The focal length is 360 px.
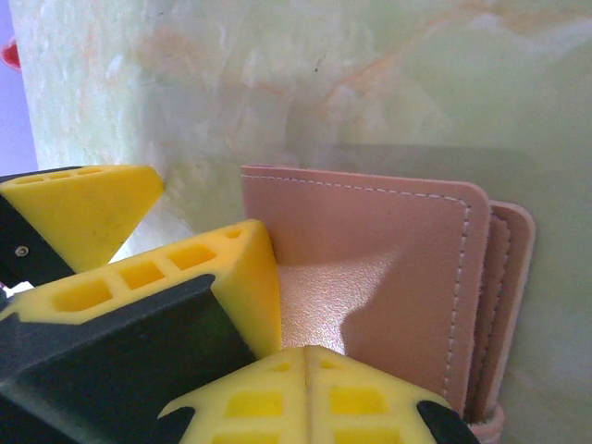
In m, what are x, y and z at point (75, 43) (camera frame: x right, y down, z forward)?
(-0.153, -0.123, 0.245)

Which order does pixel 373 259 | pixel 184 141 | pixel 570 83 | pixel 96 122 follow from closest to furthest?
pixel 570 83 → pixel 373 259 → pixel 184 141 → pixel 96 122

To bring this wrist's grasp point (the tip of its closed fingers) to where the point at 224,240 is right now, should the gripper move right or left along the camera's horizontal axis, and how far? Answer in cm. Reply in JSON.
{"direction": "left", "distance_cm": 2.1}

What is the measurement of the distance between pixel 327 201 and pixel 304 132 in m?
0.024

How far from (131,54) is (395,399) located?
19.6cm

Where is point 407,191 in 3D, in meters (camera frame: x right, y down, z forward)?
(0.023, -0.007, 0.078)

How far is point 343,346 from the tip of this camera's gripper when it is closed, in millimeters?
14

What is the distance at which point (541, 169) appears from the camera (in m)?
0.065

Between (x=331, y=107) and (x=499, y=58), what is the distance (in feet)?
0.137

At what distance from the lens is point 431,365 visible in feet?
0.269

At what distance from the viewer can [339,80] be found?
9.3 centimetres

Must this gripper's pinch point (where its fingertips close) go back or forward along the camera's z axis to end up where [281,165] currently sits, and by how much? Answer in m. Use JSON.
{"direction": "forward", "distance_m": 0.022}

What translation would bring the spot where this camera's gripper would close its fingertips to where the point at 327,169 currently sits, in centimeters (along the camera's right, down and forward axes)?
(0.6, -5.1, 0.8)

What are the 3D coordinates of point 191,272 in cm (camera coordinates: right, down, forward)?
(-2.3, 1.1, 7.7)

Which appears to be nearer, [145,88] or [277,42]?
[277,42]

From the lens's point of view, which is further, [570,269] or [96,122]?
[96,122]

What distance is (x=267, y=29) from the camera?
109mm

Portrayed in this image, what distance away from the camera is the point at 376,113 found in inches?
3.44

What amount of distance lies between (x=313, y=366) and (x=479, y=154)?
0.056 m

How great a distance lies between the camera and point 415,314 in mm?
82

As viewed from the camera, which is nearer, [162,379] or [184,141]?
[162,379]

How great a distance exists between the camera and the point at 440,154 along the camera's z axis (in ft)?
0.254

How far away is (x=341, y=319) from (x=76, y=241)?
131mm

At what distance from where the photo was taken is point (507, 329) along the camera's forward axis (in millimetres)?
72

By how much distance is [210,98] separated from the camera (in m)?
0.138

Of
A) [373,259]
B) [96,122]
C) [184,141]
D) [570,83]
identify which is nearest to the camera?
[570,83]
